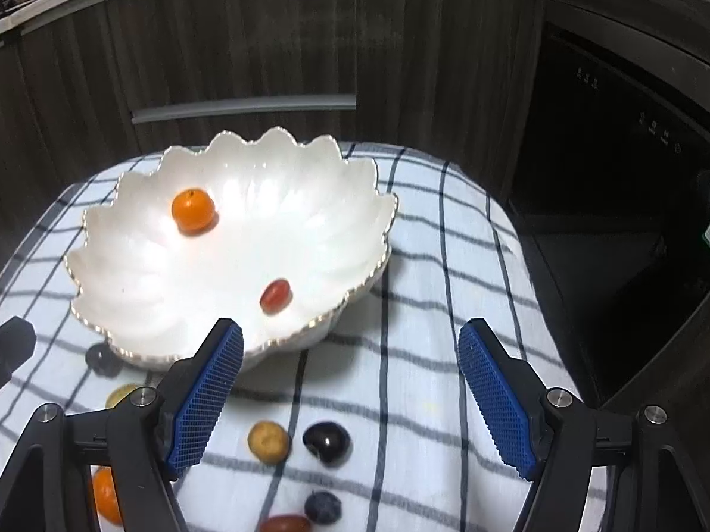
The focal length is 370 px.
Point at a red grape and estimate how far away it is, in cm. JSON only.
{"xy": [276, 295], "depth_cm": 27.5}
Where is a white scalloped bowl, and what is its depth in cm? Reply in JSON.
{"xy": [322, 182], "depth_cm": 36.7}
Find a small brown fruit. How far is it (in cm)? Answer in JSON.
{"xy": [268, 441], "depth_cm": 18.5}
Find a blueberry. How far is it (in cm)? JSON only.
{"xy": [323, 507], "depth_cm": 15.8}
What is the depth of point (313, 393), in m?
0.230
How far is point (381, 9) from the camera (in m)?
0.659
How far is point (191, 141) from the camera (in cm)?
85.8
